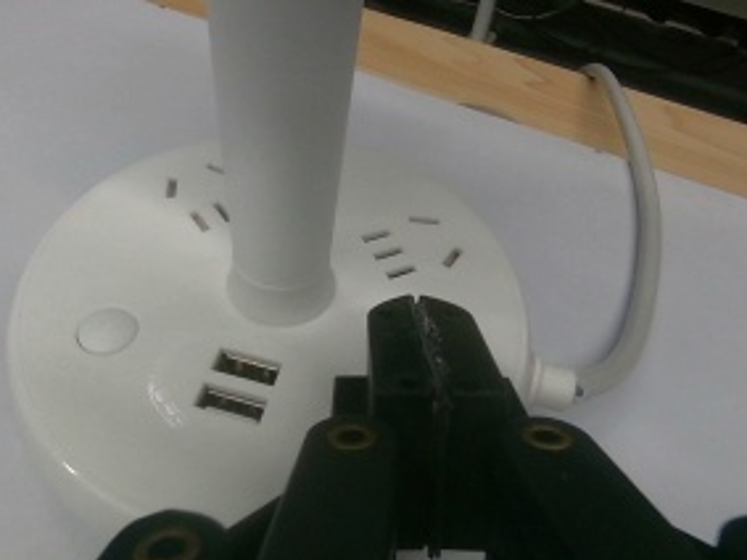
For my lab report, what is the width of the round push button near column 106, row 331 (cm)?
Width-wise, the round push button near column 106, row 331 comes in at 1.2 centimetres.
How far does the camera sit from the round push button near column 106, row 331 (cm)?
From where the picture was taken, the round push button near column 106, row 331 is about 11.9 centimetres away.
At what distance from the camera does the white upright stem near column 281, row 159 appear (cm)?
The white upright stem near column 281, row 159 has a depth from the camera of 9.5 centimetres.
